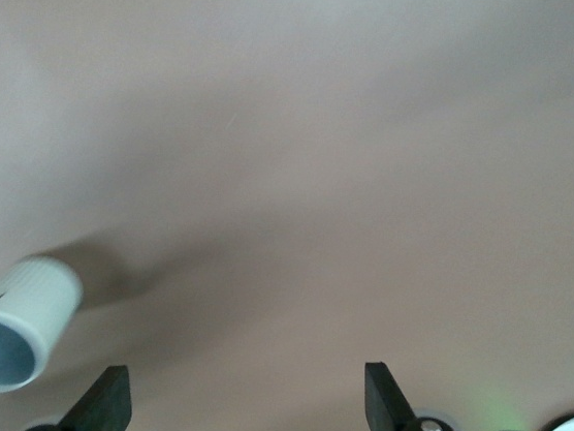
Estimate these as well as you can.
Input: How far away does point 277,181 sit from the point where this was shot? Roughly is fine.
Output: 39 centimeters
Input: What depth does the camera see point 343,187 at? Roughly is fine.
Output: 40 centimeters
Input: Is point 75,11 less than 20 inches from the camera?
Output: Yes
